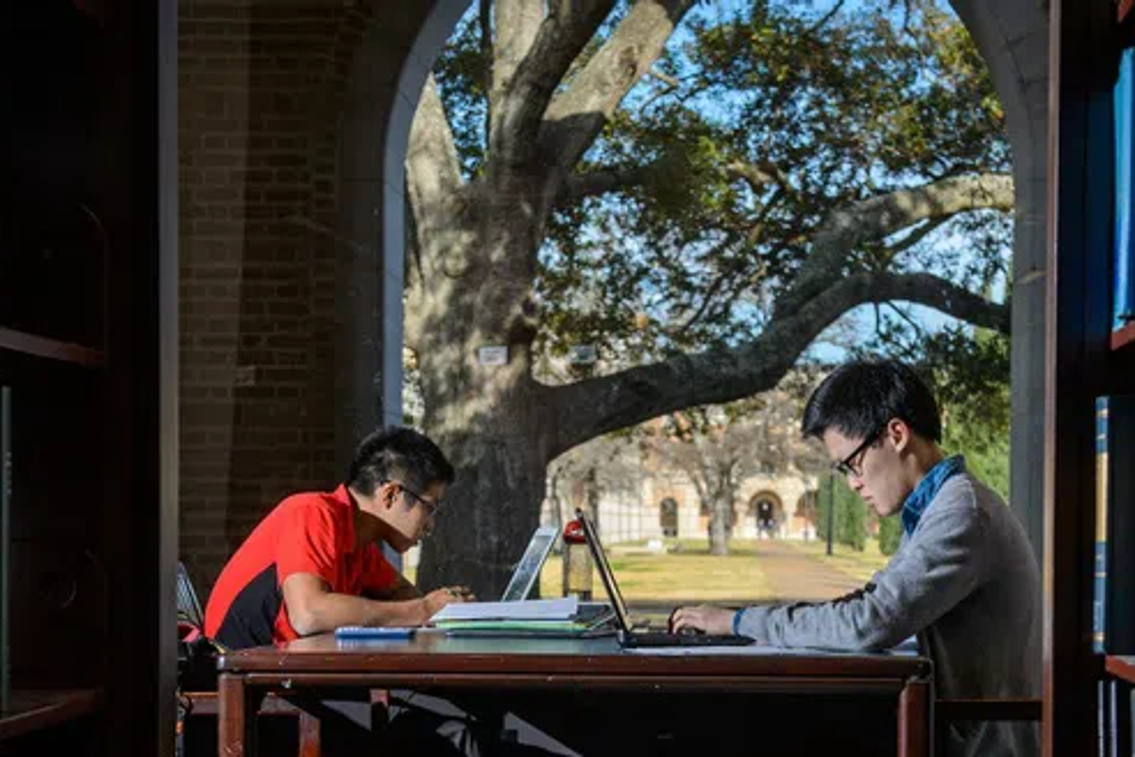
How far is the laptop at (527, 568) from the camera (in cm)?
423.0
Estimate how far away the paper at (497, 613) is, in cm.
370.0
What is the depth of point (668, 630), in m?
3.506
